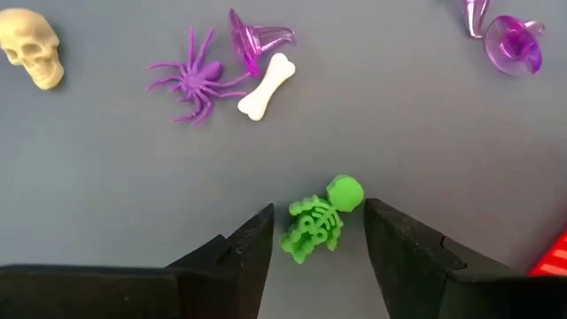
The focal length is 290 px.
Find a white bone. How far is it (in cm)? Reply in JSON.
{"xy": [264, 87], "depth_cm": 10.1}
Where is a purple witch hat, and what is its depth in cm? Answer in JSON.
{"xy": [255, 40], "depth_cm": 10.0}
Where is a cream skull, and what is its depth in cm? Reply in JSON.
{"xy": [34, 46], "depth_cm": 9.3}
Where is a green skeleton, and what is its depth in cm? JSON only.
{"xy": [316, 224], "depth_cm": 9.8}
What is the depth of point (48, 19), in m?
0.100
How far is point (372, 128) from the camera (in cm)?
10.7
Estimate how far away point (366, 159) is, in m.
0.108
